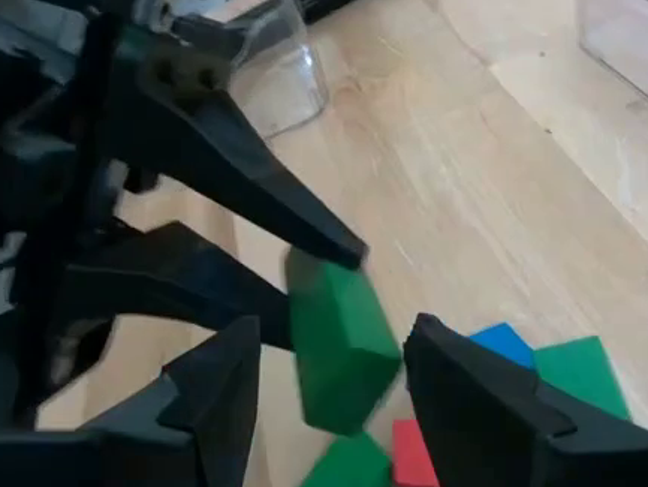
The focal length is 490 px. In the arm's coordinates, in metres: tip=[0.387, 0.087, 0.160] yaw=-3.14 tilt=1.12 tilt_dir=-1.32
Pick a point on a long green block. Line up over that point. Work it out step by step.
Long green block: at (341, 336)
Where the gripper would land: (348, 340)
Error right in the image ≈ -0.002 m
Error up in the image ≈ 0.001 m
Image right, in the arm's axes = (cos(yaw), sin(yaw)) = (cos(-3.14), sin(-3.14)) = (-1.000, -0.002)
Image up, in the arm's axes = (-sin(yaw), cos(yaw)) = (0.002, -1.000)
Move = error right × image right + error up × image up = -0.002 × (-1.000, -0.002) + 0.001 × (0.002, -1.000) = (0.002, -0.001) m
New position = tip + move = (0.387, 0.087) + (0.002, -0.001) = (0.389, 0.086) m
Distance to move = √(0.002² + (-0.001)²) = 0.002 m
Lined up already (within 0.02 m)? 0.002 < 0.02, so yes
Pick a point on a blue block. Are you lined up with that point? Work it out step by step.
Blue block: at (497, 337)
Where the gripper would land: (348, 340)
Error right in the image ≈ 0.026 m
Error up in the image ≈ 0.072 m
Image right, in the arm's axes = (cos(yaw), sin(yaw)) = (cos(-3.14), sin(-3.14)) = (-1.000, -0.002)
Image up, in the arm's axes = (-sin(yaw), cos(yaw)) = (0.002, -1.000)
Move = error right × image right + error up × image up = 0.026 × (-1.000, -0.002) + 0.072 × (0.002, -1.000) = (-0.026, -0.072) m
New position = tip + move = (0.387, 0.087) + (-0.026, -0.072) = (0.361, 0.015) m
Distance to move = √((-0.026)² + (-0.072)²) = 0.077 m
Lined up (within 0.02 m)? 0.077 ≥ 0.02, so no
